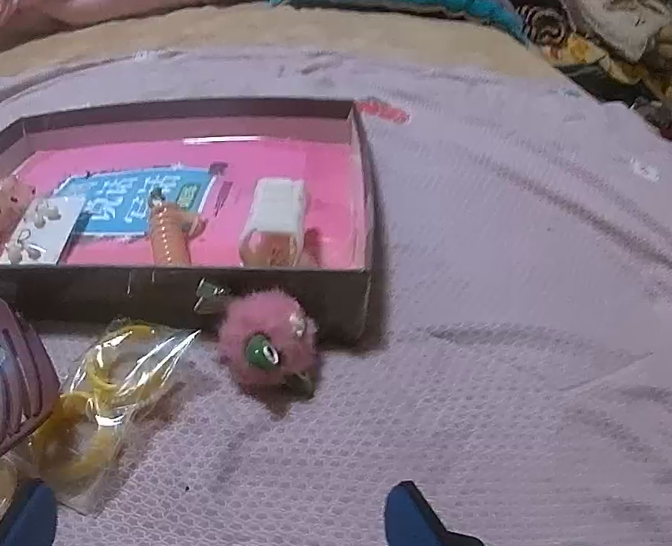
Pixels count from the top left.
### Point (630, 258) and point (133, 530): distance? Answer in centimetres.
33.1 cm

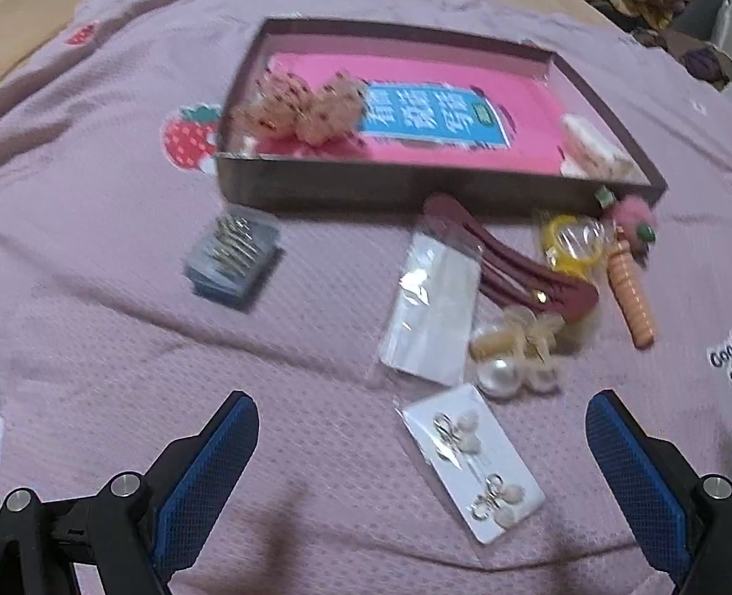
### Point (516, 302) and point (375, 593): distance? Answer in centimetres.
15.3 cm

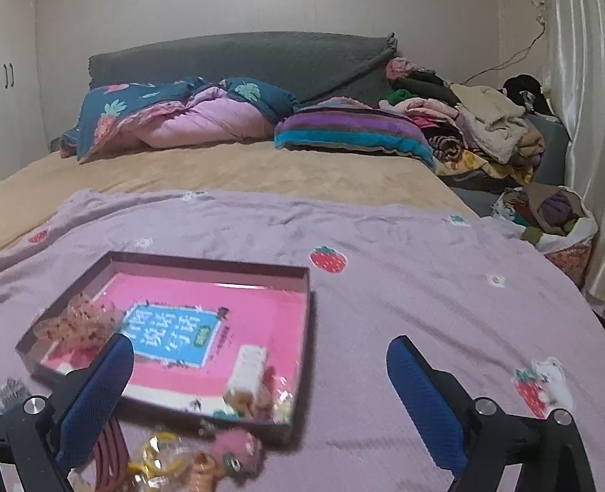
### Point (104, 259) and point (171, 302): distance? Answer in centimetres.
13.6 cm

